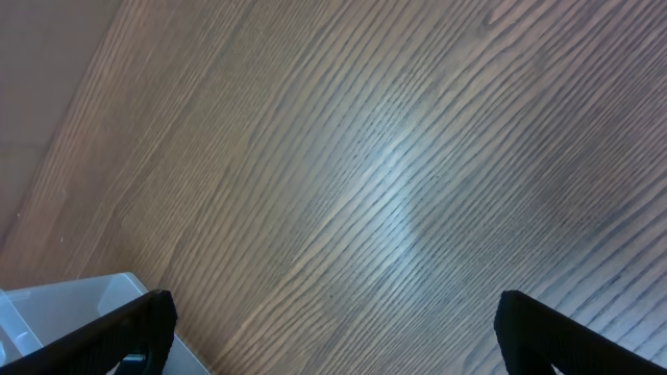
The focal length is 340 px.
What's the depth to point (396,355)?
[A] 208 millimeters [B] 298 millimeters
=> B
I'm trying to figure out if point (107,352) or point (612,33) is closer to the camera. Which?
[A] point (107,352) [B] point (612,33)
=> A
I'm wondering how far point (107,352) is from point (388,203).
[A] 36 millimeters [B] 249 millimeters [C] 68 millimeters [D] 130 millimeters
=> B
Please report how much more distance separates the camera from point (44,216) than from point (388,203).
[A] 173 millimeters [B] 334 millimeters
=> A
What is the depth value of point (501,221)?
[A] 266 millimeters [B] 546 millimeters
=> A
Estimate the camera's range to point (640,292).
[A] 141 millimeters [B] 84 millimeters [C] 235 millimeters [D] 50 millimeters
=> C
